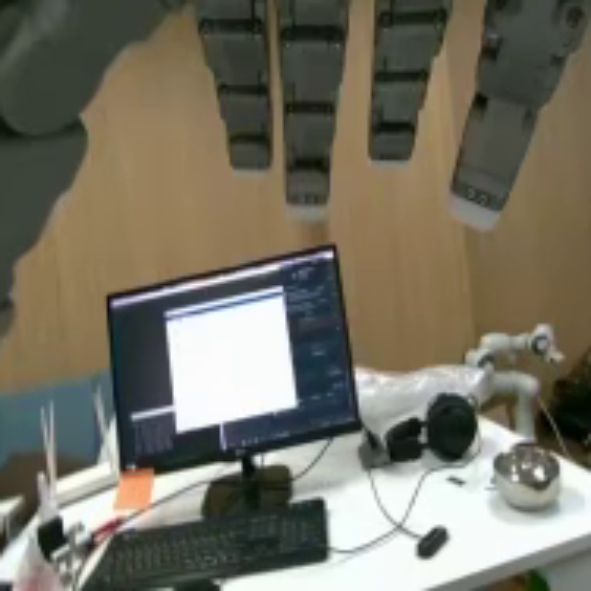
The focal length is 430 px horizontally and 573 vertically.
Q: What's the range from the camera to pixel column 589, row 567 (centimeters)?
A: 70.9 cm
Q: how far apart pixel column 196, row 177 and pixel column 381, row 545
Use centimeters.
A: 222.4 cm
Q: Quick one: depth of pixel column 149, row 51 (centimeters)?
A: 259.0 cm
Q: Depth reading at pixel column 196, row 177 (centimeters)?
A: 264.8 cm
